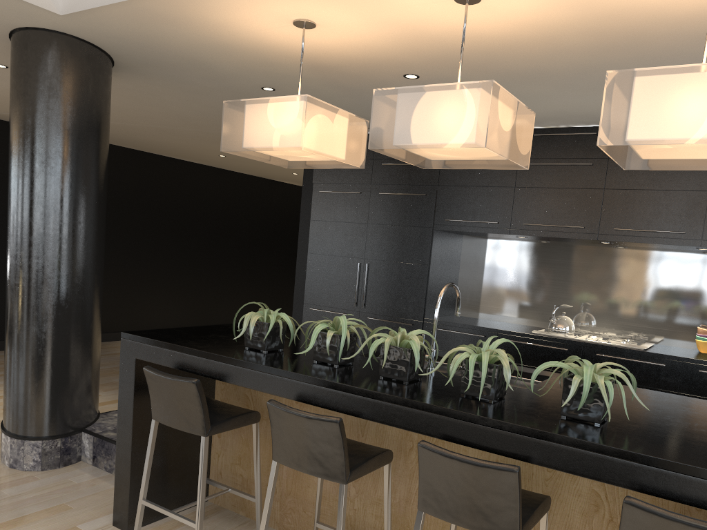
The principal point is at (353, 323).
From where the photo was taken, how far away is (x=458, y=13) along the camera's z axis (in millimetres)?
2841

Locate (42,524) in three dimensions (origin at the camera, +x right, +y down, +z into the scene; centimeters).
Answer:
(-166, 108, 326)

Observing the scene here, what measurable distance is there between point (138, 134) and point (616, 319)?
568 centimetres

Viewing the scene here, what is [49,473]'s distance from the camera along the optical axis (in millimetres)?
3928

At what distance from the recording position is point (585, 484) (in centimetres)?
250

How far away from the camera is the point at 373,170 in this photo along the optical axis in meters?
5.89

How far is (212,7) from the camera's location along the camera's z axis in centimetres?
305

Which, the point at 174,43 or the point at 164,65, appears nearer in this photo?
the point at 174,43

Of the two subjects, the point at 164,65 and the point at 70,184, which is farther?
the point at 164,65

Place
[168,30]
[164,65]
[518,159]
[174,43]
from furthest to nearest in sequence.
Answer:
[164,65] > [174,43] > [168,30] > [518,159]

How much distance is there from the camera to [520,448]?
2.05 meters

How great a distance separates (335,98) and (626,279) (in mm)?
2943

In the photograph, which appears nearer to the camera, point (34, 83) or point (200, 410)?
point (200, 410)

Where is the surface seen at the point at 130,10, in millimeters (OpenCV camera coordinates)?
(-1165, -1637, 3190)

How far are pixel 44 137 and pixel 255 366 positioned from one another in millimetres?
2205

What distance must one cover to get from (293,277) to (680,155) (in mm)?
9942

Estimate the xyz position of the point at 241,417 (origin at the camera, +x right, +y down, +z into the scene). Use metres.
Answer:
(-0.55, 0.47, 3.02)

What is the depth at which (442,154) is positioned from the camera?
9.17 feet

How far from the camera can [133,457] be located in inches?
127

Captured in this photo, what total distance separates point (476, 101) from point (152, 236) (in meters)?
7.54

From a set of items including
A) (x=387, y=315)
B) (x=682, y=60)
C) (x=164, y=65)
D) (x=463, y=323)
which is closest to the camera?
(x=682, y=60)

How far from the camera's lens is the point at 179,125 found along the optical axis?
6452 mm

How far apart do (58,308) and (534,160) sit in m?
3.79
